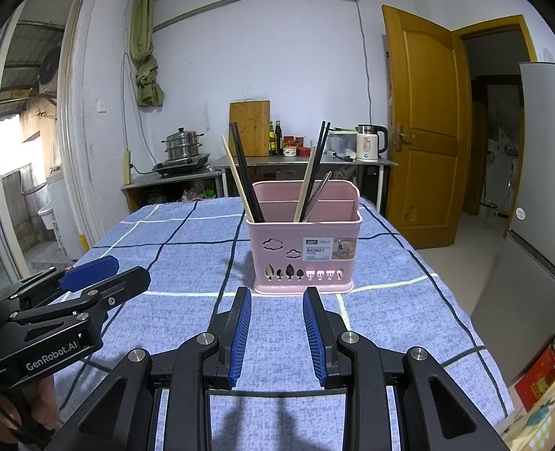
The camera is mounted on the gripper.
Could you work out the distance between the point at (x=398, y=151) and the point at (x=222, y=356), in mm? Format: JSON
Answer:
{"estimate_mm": 1643}
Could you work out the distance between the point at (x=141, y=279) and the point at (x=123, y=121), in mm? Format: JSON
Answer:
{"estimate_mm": 1688}
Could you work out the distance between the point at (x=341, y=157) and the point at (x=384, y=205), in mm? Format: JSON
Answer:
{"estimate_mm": 477}
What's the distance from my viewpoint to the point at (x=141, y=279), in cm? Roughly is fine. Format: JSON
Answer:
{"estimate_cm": 13}
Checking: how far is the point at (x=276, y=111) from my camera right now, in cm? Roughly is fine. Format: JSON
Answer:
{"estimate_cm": 161}
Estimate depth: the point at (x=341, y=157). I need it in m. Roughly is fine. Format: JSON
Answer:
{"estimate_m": 1.46}
